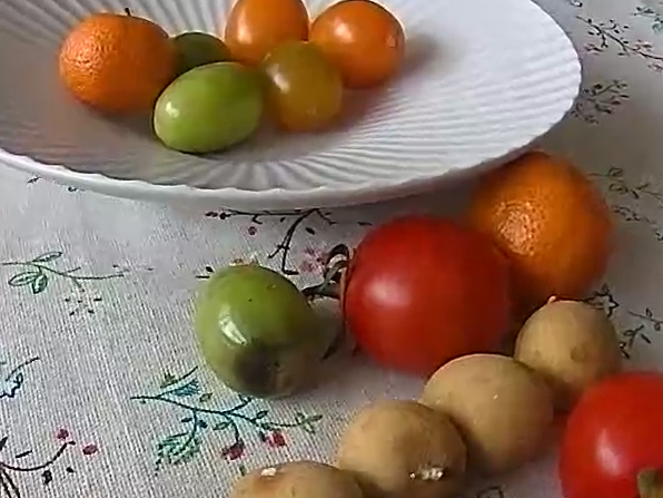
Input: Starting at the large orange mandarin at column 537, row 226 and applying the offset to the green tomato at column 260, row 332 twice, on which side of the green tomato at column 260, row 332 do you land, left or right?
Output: Left
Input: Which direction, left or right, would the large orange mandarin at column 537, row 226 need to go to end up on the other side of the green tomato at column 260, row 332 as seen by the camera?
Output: Left
